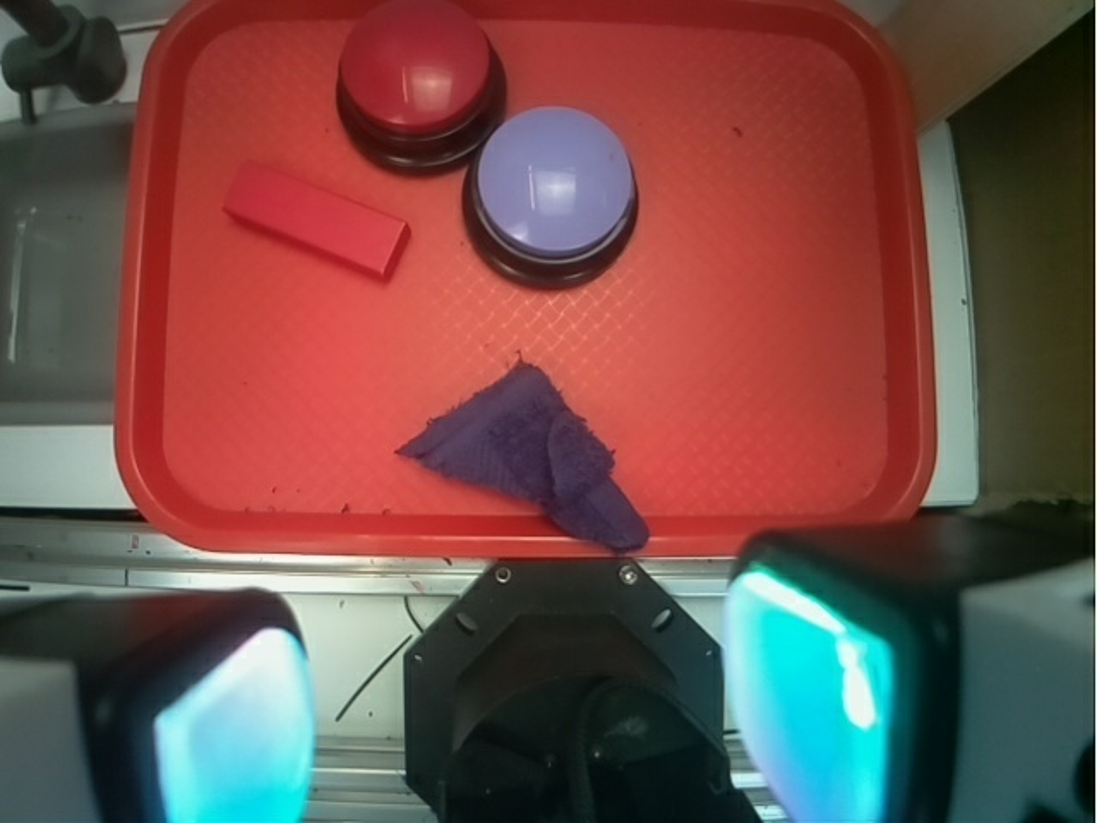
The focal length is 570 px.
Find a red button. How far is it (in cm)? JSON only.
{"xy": [415, 78], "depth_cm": 25.4}
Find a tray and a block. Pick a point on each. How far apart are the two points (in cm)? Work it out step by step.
Tray: pixel (789, 395), depth ≈ 28.4 cm
Block: pixel (317, 222), depth ≈ 26.6 cm
Gap across the image ≈ 24.7 cm
Depth gap = 28.4 - 26.6 = 1.8 cm
Total distance = √(gap across the image² + depth gap²) = √(24.7² + 1.8²) = 24.8 cm
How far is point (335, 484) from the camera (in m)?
0.276
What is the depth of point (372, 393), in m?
0.278
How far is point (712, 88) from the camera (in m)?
0.290
